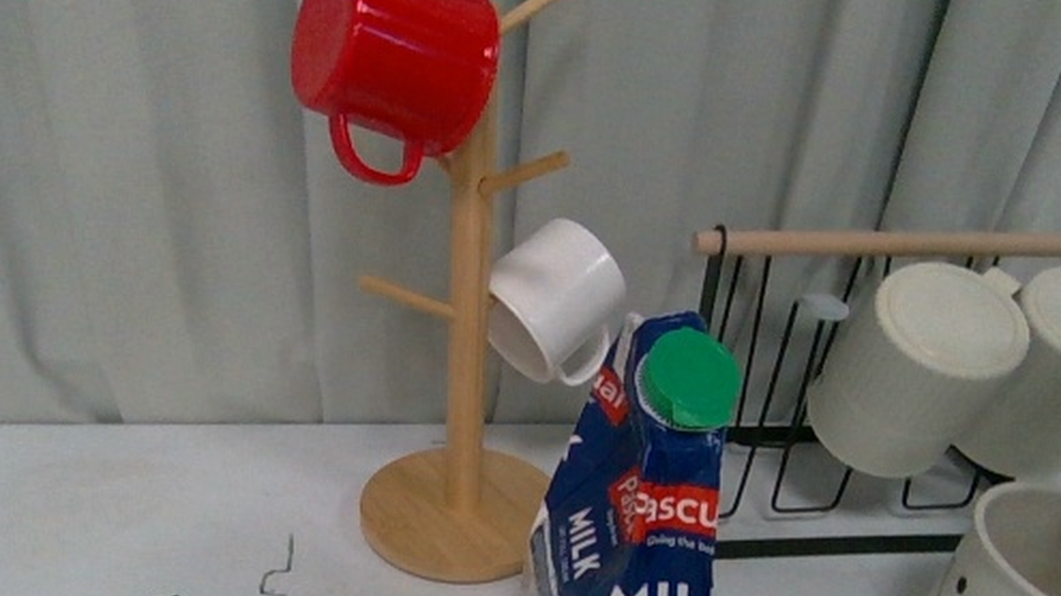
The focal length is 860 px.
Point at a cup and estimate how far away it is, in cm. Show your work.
Position in the image: (558, 290)
Endpoints: (529, 376), (578, 223)
Apparent size = √((578 − 529)² + (376 − 223)²) = 161 px
True size ≈ 9.0 cm
Distance = focal length × true size ÷ apparent size = 860 × 9.0 ÷ 161 = 48.1 cm
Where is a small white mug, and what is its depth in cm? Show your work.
Position in the image: (924, 354)
Endpoints: (838, 455), (996, 272)
Apparent size = √((996 − 838)² + (455 − 272)²) = 242 px
True size ≈ 12.6 cm
Distance = focal length × true size ÷ apparent size = 860 × 12.6 ÷ 242 = 44.8 cm
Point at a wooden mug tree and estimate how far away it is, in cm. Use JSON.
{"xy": [449, 515], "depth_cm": 52.2}
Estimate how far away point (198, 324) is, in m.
0.567
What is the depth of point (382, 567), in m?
0.503
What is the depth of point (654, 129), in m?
0.495
